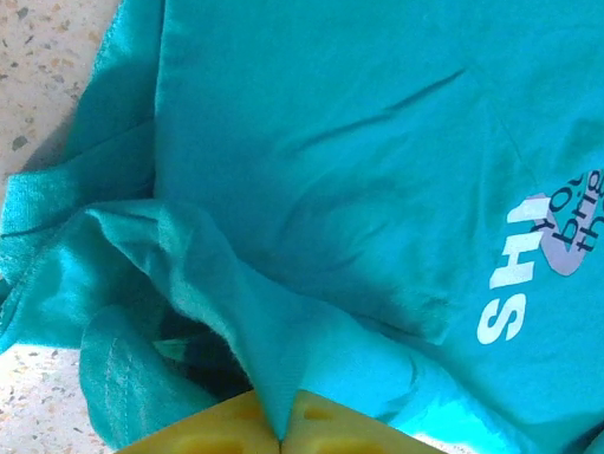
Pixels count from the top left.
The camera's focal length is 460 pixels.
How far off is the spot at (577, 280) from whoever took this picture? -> Its depth is about 26.3 centimeters.
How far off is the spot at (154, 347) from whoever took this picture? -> Its depth is about 11.7 centimeters.
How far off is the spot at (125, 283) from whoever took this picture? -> Its depth is about 13.0 centimeters.
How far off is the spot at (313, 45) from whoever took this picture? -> Its depth is about 15.1 centimeters.
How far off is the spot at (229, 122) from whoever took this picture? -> Its depth is about 14.4 centimeters.
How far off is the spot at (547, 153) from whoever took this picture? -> Its depth is about 20.5 centimeters.
